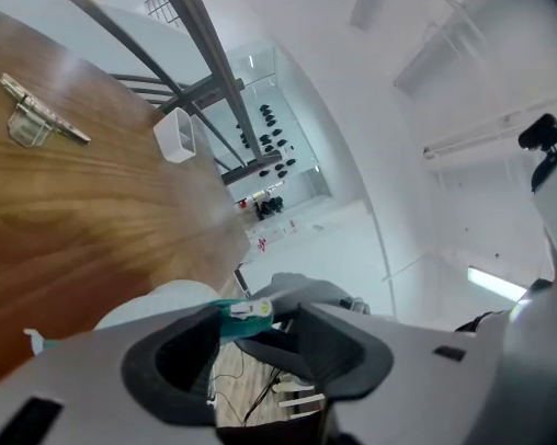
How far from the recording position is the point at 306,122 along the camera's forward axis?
11.949 feet

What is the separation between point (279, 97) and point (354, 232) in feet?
12.647

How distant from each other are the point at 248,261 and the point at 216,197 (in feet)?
5.945

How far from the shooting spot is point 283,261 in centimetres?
221.1

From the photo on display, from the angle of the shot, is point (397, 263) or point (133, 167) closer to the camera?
point (133, 167)

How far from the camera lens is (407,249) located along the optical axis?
7.033ft

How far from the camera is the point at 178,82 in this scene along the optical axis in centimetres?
153.6

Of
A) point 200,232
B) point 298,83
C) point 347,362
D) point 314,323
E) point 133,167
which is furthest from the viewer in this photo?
point 298,83

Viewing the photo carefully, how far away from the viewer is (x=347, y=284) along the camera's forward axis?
2199mm

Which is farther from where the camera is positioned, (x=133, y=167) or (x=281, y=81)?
(x=281, y=81)

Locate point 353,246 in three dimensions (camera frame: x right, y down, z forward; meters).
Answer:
(1.022, 0.316, 2.156)

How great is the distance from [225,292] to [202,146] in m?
1.619

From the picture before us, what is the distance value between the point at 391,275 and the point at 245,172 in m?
2.563

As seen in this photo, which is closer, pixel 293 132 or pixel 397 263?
pixel 397 263

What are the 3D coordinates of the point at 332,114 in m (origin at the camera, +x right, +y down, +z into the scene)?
(0.755, -1.440, 1.959)

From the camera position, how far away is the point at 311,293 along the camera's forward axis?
0.425 feet

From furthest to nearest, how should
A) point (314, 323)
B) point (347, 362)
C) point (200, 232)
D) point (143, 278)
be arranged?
point (200, 232) > point (143, 278) > point (314, 323) > point (347, 362)

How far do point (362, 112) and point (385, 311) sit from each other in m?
2.976

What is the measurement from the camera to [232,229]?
27.46 inches

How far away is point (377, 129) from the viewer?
198.3 centimetres

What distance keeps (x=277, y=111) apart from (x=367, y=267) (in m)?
3.998

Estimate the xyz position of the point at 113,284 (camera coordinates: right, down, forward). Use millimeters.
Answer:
(-206, 80, 141)

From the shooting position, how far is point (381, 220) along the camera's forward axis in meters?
2.094
